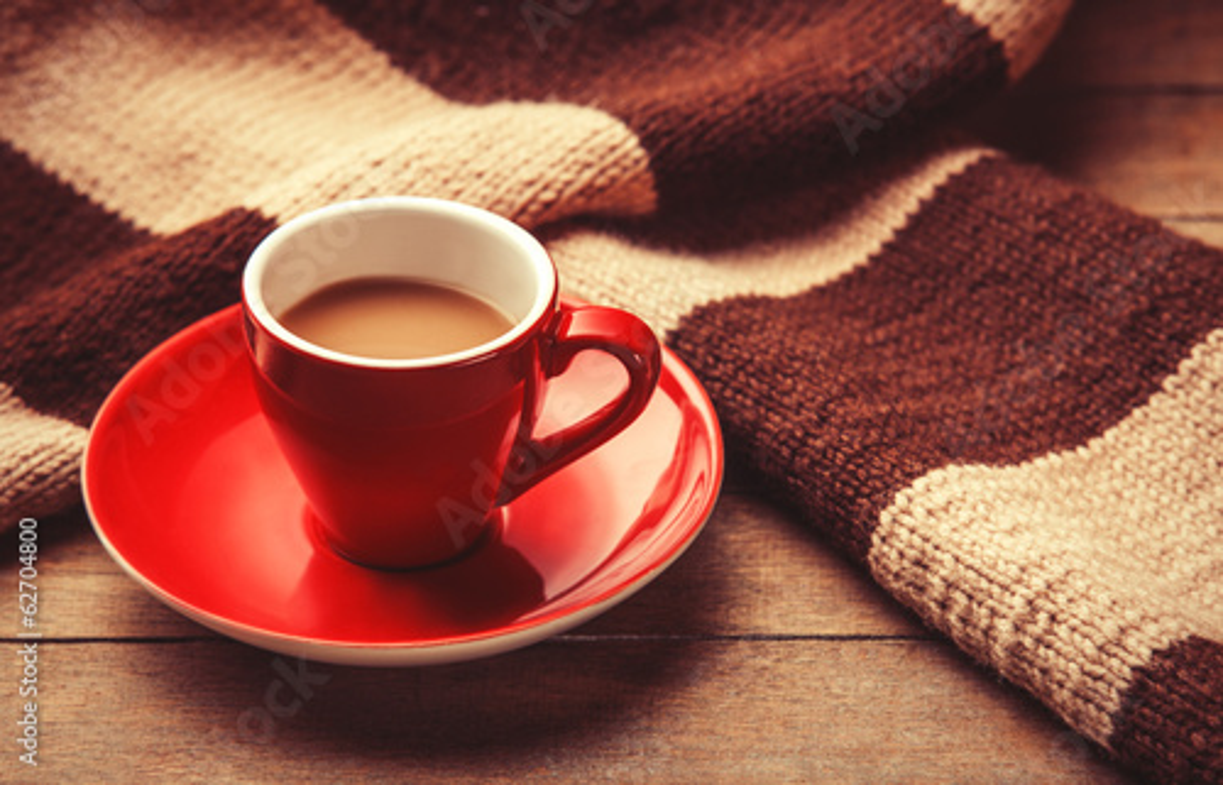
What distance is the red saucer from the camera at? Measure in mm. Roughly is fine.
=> 362
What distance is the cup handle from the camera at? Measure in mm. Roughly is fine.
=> 373
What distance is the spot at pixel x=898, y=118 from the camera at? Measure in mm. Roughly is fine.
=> 484
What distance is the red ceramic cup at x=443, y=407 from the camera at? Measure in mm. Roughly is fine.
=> 348
